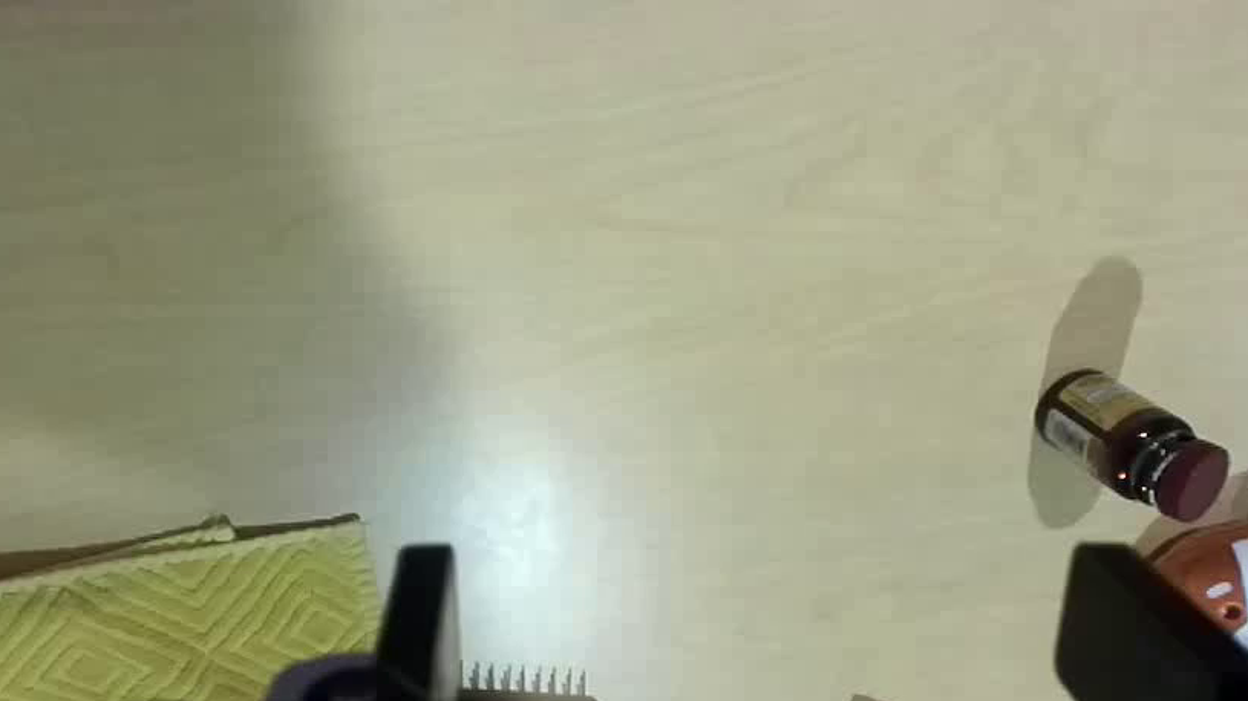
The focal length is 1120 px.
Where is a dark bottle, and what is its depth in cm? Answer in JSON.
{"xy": [1109, 427], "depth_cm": 56.0}
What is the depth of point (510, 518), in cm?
56.7
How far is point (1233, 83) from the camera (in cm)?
54.6
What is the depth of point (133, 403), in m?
0.494
